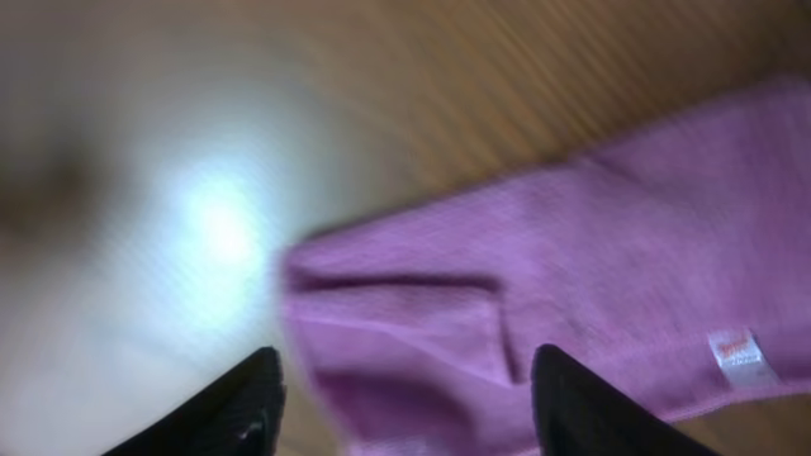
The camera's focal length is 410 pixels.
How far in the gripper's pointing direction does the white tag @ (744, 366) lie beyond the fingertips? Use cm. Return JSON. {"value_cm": 11.7}
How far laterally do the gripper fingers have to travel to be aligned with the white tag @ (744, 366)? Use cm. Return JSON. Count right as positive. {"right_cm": 20.4}
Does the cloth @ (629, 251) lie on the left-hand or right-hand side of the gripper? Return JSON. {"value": "right"}
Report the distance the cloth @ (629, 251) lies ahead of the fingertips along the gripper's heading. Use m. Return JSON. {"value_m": 0.136}
